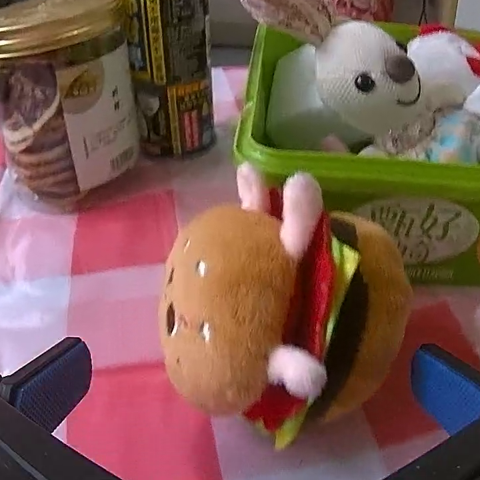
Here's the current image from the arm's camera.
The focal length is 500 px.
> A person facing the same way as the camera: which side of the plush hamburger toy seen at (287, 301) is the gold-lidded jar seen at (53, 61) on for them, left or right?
left
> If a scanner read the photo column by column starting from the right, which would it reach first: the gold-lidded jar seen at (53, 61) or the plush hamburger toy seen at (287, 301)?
the plush hamburger toy
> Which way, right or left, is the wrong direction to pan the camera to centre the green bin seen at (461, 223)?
left
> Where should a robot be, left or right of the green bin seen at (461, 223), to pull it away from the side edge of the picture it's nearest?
left
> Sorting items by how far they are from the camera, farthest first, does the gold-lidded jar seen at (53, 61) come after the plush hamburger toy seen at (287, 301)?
no
